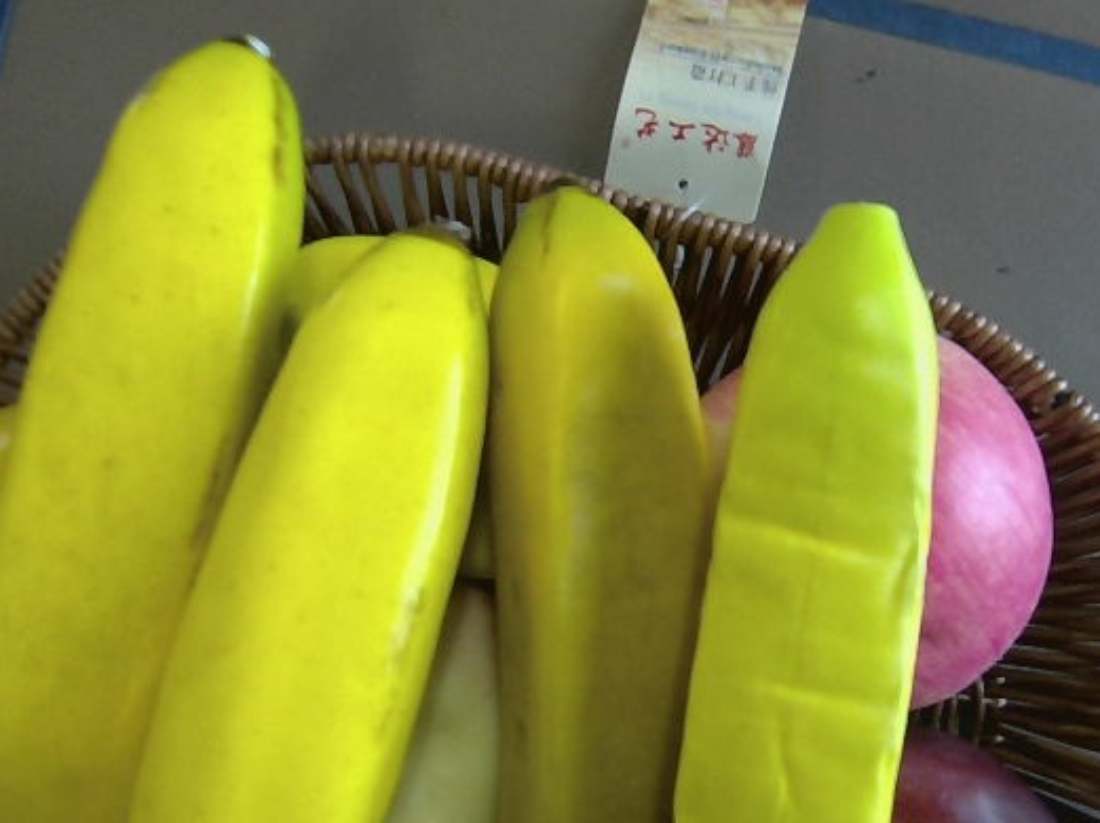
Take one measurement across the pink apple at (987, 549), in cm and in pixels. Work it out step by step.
Real size ≈ 5.8 cm
Edges: (978, 677), (1001, 384)
Apparent size = √((1001 - 978)² + (677 - 384)²) = 294 px
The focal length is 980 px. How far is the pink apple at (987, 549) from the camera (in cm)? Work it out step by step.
Depth = focal length · real size / apparent size = 980 · 5.8 / 294 = 19.3 cm
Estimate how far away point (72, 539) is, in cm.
16.3
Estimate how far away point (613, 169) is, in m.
0.262
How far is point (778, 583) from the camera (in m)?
0.148
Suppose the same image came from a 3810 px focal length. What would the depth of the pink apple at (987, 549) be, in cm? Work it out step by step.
Depth = focal length · real size / apparent size = 3810 · 5.8 / 294 = 75.2 cm
